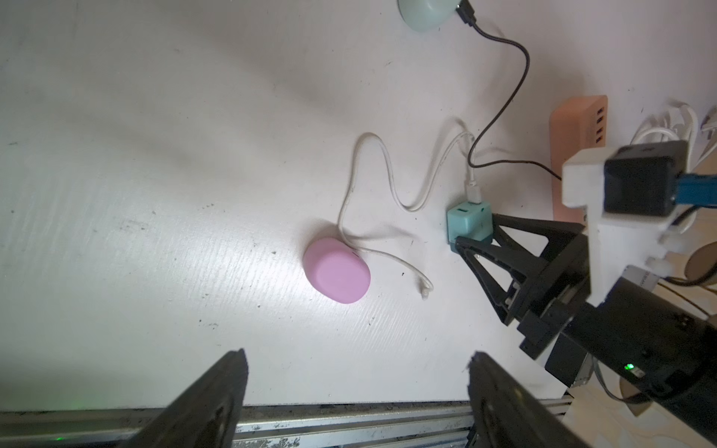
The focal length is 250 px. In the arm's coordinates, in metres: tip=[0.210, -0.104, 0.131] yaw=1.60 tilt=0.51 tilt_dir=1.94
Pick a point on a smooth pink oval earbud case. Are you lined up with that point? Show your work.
Smooth pink oval earbud case: pixel (336, 270)
Where the gripper would land: (286, 247)
Offset right in the picture: about 0.033 m
Offset up in the picture: about -0.016 m
Picture right, in the arm's axes = (cos(yaw), sin(yaw)) = (cos(1.60), sin(1.60)) = (-0.029, 1.000)
Picture up, in the arm's axes = (-sin(yaw), cos(yaw)) = (-1.000, -0.029)
Move = offset right * picture right + offset up * picture up = 0.033 * (-0.029, 1.000) + (-0.016) * (-1.000, -0.029) = (0.015, 0.033) m
New position = tip + move = (0.210, -0.104) + (0.015, 0.033) = (0.225, -0.071) m
Distance to move = sqrt(0.015^2 + 0.033^2) = 0.036 m
Lined up (within 0.02 m)? 0.036 >= 0.02, so no
